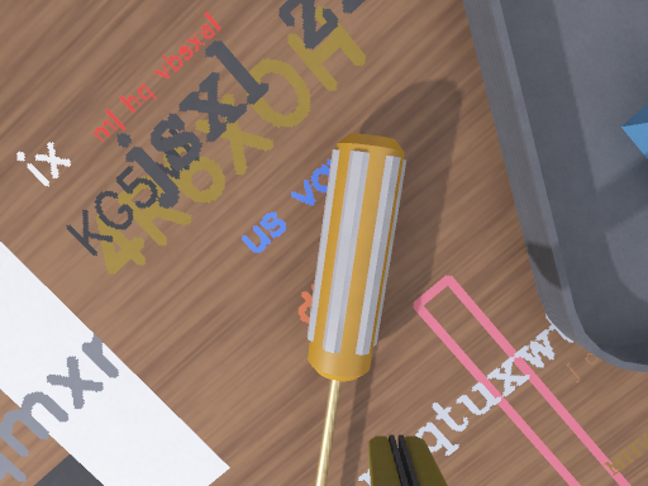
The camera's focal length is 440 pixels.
The spot at column 81, row 180 on the left side of the tool?
Yes.
Distance from the jaw tips to the screwdriver along the approach axis?
2.4 centimeters more.
I'm aiming for the spot at column 252, row 309: left or right from here?
Easy: left.
How close are the fingertips to the spot at column 373, row 429, distance-wise?
5.0 centimeters in a straight line.
From the fingertips, how far forward (along the gripper axis) is the spot at column 252, row 309?
4.4 centimeters in the pointing direction.
What is the forward (approach-axis) distance from the jaw tips to the spot at column 81, row 180?
4.5 centimeters ahead.
Sideways, where's the screwdriver compared to the fingertips?
For the screwdriver: 0.9 centimeters to the left.
